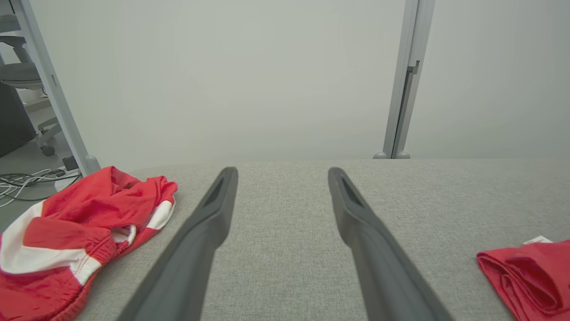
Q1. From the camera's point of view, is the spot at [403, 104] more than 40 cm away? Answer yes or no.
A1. yes

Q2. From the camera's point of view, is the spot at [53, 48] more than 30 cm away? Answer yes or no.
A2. yes

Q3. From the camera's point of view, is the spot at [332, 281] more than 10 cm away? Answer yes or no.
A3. yes

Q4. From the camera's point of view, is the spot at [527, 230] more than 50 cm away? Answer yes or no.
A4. no

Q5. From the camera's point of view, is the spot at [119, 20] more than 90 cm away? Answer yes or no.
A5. no

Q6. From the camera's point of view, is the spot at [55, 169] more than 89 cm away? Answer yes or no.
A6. yes

